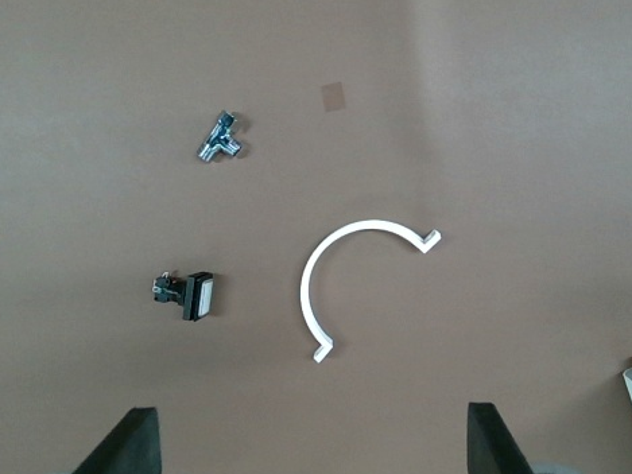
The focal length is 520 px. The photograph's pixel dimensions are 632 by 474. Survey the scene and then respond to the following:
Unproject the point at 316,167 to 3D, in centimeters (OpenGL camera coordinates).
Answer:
(0.1, 7.8, -58.8)

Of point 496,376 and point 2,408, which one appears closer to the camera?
point 496,376

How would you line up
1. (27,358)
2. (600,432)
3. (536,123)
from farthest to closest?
(27,358)
(600,432)
(536,123)

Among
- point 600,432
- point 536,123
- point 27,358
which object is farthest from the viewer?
point 27,358

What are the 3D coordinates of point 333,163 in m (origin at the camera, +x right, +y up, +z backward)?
(0.020, 0.083, -0.586)

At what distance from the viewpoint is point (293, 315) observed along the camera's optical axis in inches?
24.06

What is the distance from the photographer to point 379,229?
0.588m

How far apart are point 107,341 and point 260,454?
0.225m

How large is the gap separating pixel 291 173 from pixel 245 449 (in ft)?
1.091

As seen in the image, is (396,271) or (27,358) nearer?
(396,271)

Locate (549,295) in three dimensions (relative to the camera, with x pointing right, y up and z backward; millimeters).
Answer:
(268, -67, -586)

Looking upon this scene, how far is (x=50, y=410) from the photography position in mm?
646

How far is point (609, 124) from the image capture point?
1.830ft

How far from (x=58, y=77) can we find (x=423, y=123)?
1.356 feet

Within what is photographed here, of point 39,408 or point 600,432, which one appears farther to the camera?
point 39,408

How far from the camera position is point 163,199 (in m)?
0.606

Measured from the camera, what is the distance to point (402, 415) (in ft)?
2.022

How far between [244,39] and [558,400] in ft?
1.804

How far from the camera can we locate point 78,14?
0.586 metres

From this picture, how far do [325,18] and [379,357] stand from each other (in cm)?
38.9

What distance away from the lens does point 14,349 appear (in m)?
0.640

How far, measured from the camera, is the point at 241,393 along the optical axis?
0.627 meters

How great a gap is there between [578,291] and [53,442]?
646mm
